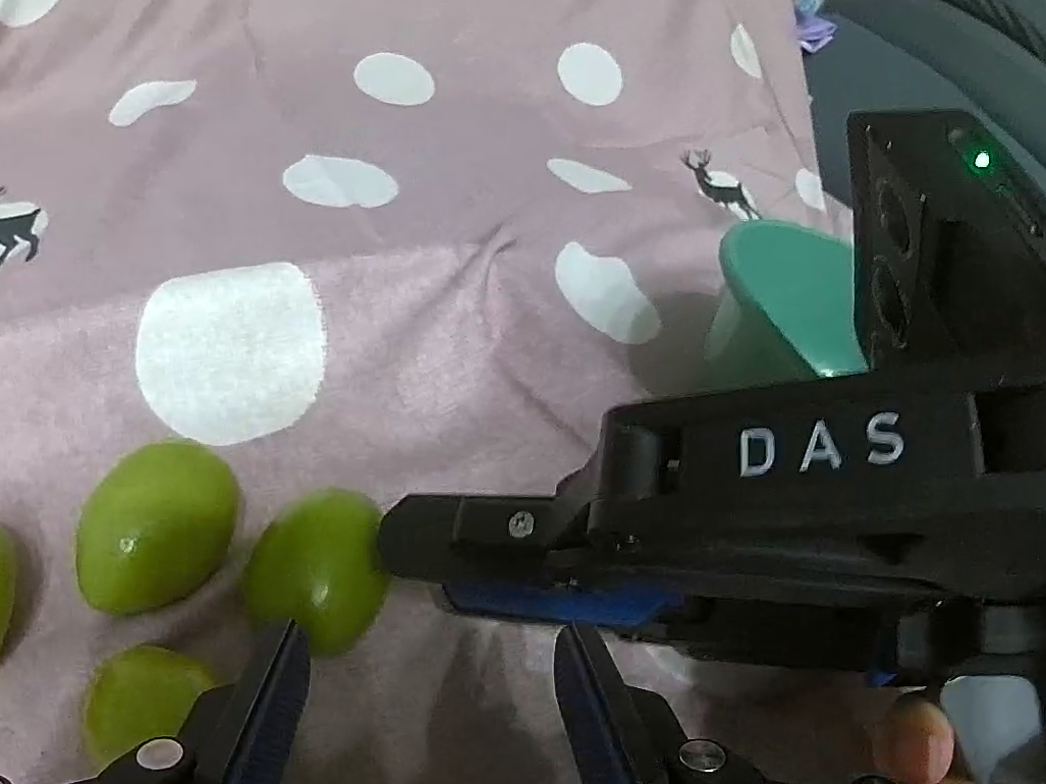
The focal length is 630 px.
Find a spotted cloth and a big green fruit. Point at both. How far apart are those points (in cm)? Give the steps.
Spotted cloth: at (320, 184), depth ≈ 31.9 cm
Big green fruit: at (315, 570), depth ≈ 13.5 cm
Offset in the image plane ≈ 18.5 cm
Depth offset = 31.9 − 13.5 = 18.4 cm
Total distance = √(offset in the image plane² + depth offset²) = √(18.5² + 18.4²) = 26.1 cm
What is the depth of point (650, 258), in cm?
33.9
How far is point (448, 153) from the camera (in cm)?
38.8
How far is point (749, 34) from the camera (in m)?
0.49
